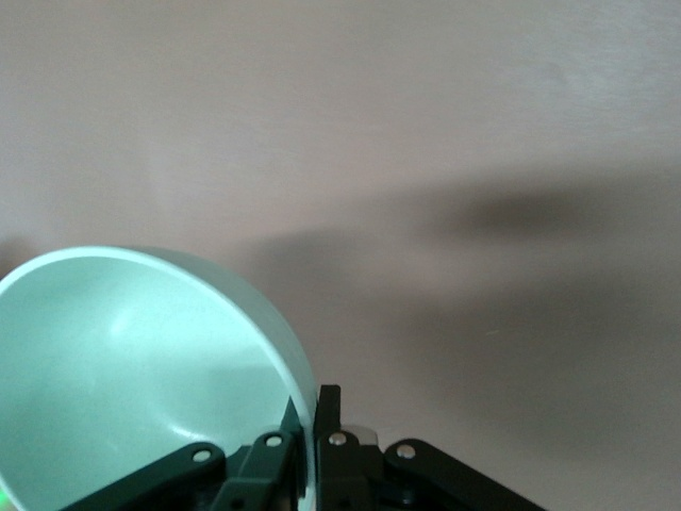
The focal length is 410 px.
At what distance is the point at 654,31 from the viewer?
152mm

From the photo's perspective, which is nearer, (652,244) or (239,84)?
(652,244)

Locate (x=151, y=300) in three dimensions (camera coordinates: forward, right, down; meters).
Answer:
(0.177, -0.083, 0.019)

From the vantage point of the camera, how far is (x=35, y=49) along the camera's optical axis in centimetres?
34.5

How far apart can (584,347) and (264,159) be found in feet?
0.671

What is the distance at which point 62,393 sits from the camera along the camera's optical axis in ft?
0.562

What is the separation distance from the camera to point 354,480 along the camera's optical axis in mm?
92

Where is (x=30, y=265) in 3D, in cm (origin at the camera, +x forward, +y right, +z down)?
(13.6, -10.4, 0.3)

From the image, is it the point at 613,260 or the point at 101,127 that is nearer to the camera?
the point at 613,260

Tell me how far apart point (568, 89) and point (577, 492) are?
7.84 inches

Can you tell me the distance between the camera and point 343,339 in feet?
0.864

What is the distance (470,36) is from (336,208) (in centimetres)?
11.0

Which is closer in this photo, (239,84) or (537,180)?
(537,180)

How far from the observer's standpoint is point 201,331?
0.603ft

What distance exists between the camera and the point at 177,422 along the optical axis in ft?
0.629

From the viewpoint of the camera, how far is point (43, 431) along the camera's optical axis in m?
0.164

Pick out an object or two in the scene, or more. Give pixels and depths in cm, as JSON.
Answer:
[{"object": "bowl", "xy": [129, 373], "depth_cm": 18.7}]

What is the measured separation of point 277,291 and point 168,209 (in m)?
0.113
